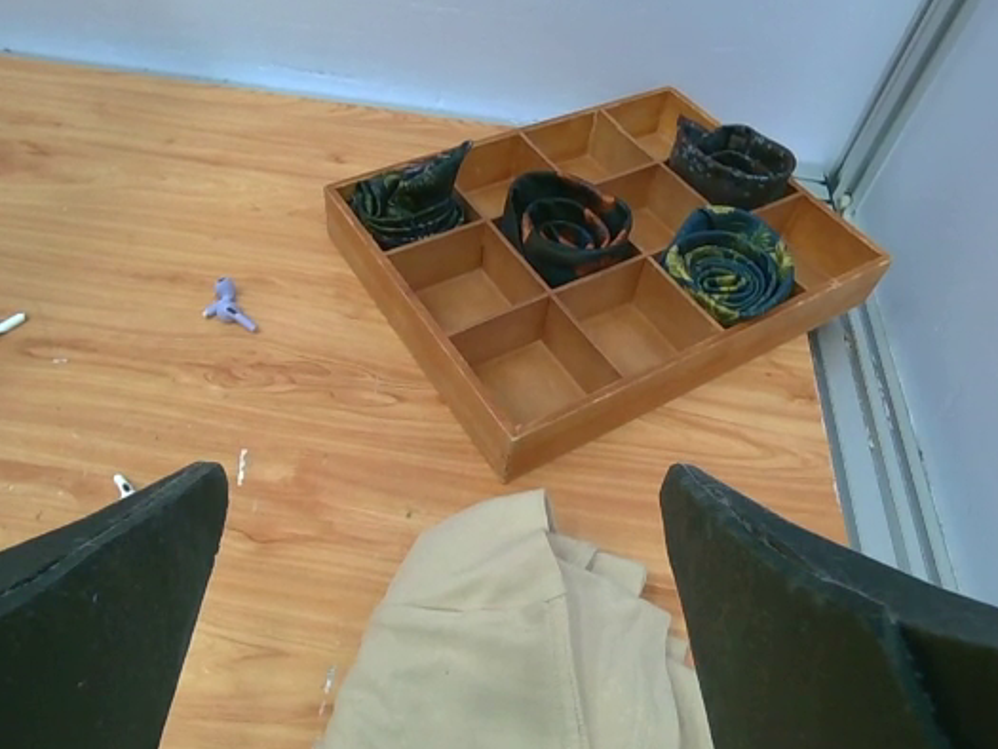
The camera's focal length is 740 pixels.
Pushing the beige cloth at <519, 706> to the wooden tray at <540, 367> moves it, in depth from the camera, farther
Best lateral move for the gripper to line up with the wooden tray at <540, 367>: right.
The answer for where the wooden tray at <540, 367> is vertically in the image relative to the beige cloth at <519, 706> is up.
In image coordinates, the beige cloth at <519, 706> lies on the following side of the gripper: right.
